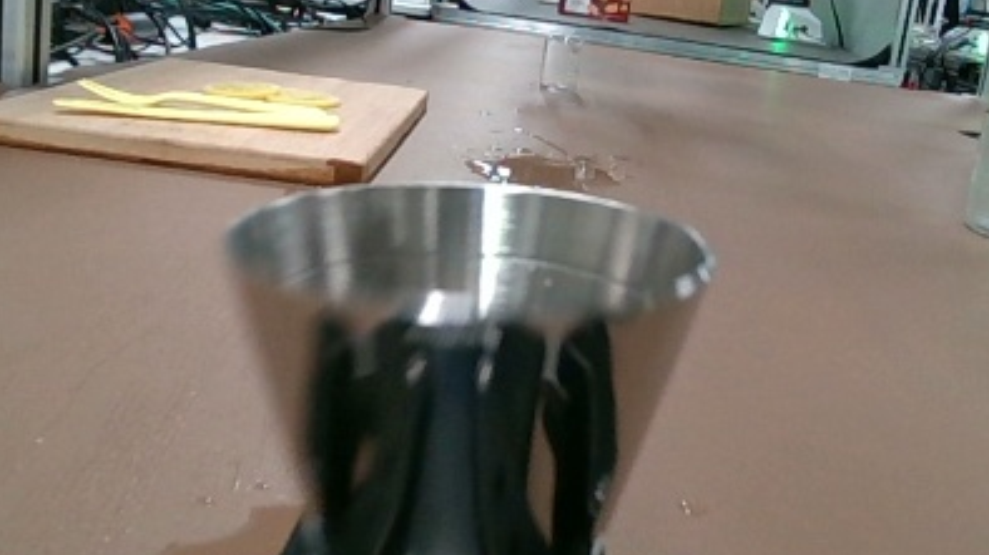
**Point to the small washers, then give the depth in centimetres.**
not in the image

